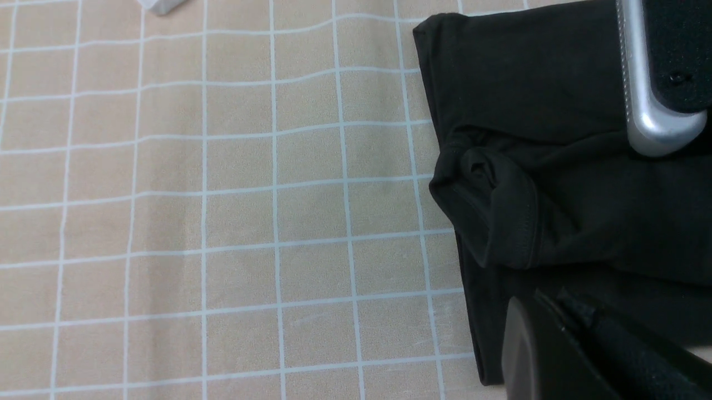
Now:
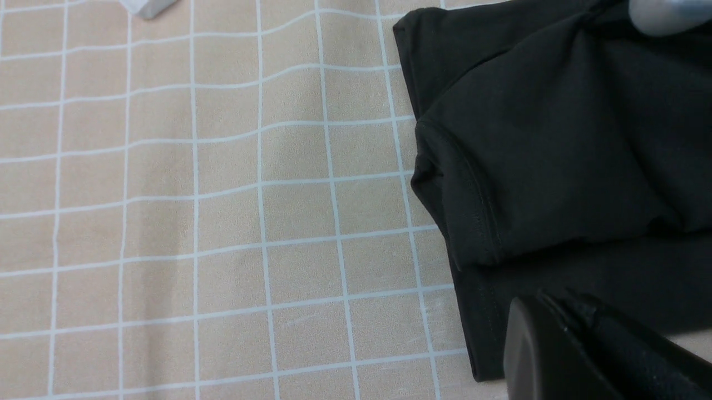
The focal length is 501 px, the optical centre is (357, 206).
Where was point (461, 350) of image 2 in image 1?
[468, 354]
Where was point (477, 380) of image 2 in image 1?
[484, 384]
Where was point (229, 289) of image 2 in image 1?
[237, 286]
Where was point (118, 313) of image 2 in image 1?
[124, 307]
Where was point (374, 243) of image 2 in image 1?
[383, 244]
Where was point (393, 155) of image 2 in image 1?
[404, 158]
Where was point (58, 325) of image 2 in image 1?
[62, 318]
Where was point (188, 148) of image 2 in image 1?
[198, 144]
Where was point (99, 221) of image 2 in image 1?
[107, 215]
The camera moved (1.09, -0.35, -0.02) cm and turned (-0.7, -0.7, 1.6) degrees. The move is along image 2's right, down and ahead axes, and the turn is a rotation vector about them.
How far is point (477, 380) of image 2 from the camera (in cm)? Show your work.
In image 1: (484, 384)
Lens distortion: small
With the camera's turn undone = (484, 384) rotated by (0.7, 0.7, -1.6) degrees = (495, 374)
Disparity in x = 495 − 477 = 18 px
Pixels from centre = 495 − 357 = 138 px
Depth = (focal length × move right − pixels from centre × move ahead) / disparity = (501 × 1.09 − 138 × (-0.02)) / 18 = (546.09 − (-2.76)) / 18 = 548.85 / 18 = 30.5 cm
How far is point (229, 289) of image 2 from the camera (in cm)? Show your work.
In image 1: (237, 286)
Lens distortion: small
With the camera's turn undone = (237, 286) rotated by (0.7, 0.7, -1.6) degrees = (246, 283)
Disparity in x = 246 − 229 = 17 px
Pixels from centre = 246 − 357 = -111 px
Depth = (focal length × move right − pixels from centre × move ahead) / disparity = (501 × 1.09 − (-111) × (-0.02)) / 17 = (546.09 − 2.22) / 17 = 543.87 / 17 = 32.0 cm
